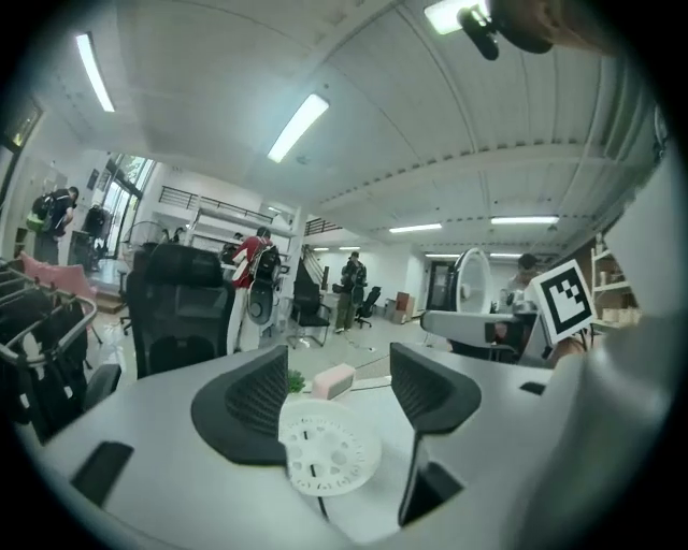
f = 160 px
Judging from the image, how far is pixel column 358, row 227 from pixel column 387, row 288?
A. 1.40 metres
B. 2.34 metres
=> B
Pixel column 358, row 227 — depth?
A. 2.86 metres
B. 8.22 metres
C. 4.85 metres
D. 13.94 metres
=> C
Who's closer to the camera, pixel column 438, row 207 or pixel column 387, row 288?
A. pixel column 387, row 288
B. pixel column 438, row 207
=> B
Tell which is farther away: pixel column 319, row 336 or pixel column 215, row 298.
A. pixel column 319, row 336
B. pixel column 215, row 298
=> A
